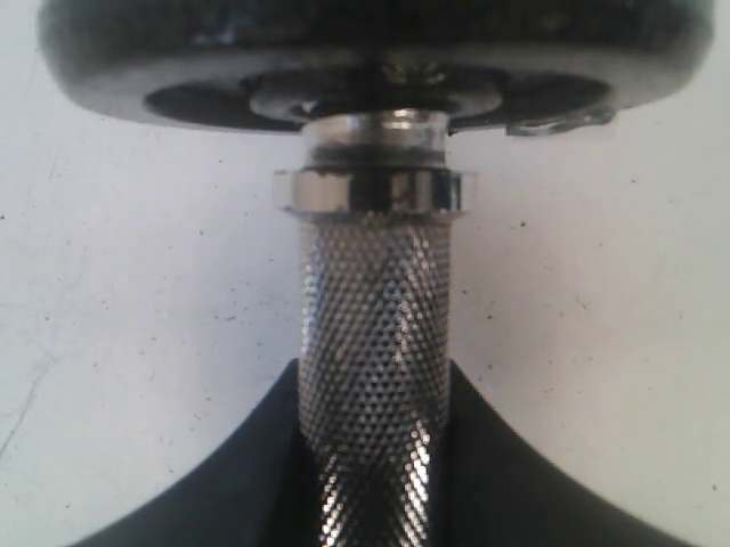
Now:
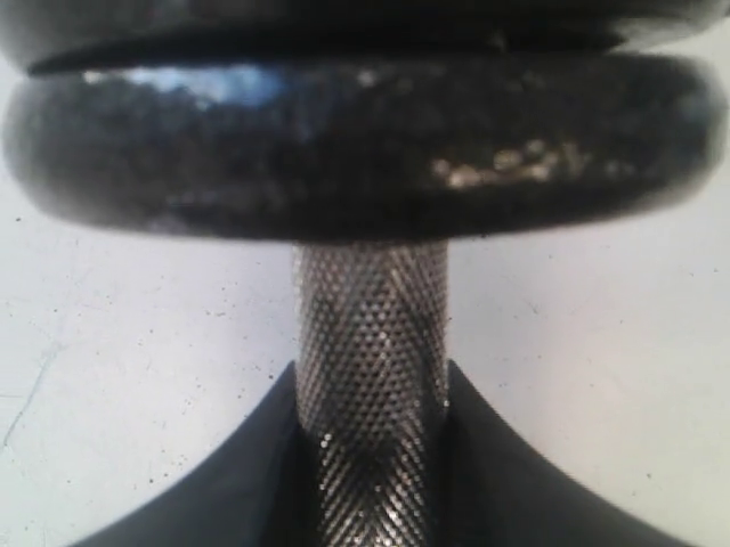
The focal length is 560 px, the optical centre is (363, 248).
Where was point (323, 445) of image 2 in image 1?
moved
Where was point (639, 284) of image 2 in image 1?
[701, 274]
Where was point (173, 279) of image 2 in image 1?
[177, 280]
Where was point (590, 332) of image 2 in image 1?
[647, 329]
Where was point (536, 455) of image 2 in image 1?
on the gripper
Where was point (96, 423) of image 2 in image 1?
[96, 442]
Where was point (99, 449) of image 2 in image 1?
[100, 471]
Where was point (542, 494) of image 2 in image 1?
on the gripper
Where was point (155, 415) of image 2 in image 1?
[161, 432]
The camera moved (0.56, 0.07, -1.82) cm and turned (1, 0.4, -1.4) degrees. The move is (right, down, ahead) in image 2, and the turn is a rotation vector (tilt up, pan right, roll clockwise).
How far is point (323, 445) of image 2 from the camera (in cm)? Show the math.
Match in image 1: it moved, so can't triangulate
Depth: about 8.3 cm
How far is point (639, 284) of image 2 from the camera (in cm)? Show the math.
Match in image 1: (701, 274)
Lens distortion: small
Corrected for the turn = (701, 274) rotated by (-1, -0.4, 1.4) degrees = (695, 292)
Parallax in x = 695 - 639 = 56 px
Pixels from centre = 695 - 363 = 332 px
Depth = (focal length * move right - pixels from centre * move ahead) / parallax = (560 * 0.56 - 332 * (-1.82)) / 56 = (313.6 - (-604.24)) / 56 = 917.84 / 56 = 16.4 cm
